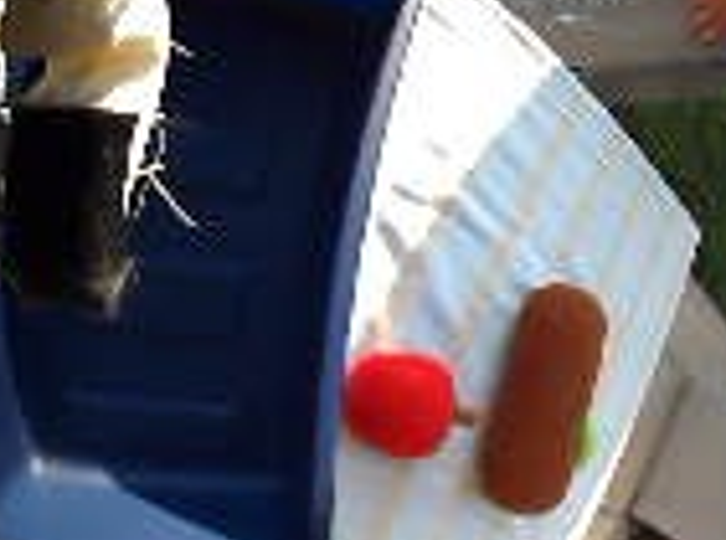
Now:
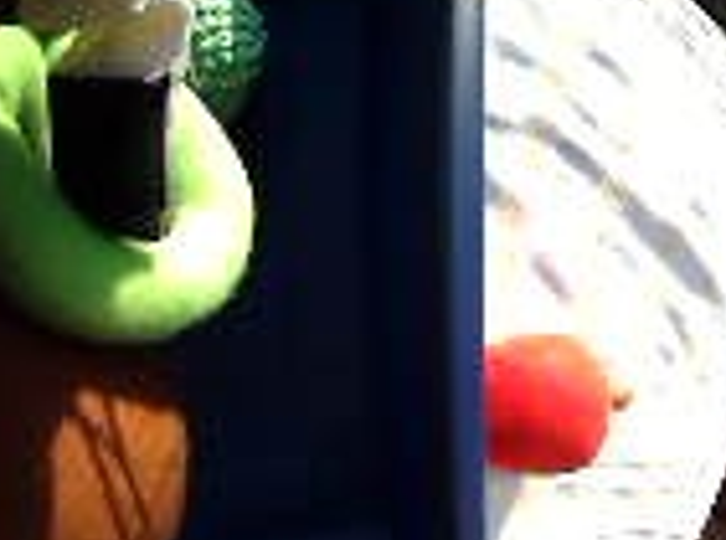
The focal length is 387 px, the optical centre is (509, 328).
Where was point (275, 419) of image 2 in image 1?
[218, 375]
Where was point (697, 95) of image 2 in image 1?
[595, 190]
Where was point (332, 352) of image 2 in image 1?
[267, 336]
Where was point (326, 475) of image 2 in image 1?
[245, 426]
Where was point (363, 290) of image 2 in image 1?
[296, 298]
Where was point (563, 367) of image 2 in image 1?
[420, 373]
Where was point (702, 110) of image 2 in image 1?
[597, 203]
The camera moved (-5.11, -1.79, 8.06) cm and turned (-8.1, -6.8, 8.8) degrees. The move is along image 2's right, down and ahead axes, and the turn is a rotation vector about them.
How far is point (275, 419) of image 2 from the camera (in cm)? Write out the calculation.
In image 1: (218, 375)
Lens distortion: too large to triangulate
Estimated depth: about 17.0 cm
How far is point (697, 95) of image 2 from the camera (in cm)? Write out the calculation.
In image 1: (595, 190)
Lens distortion: too large to triangulate
Estimated depth: about 27.5 cm
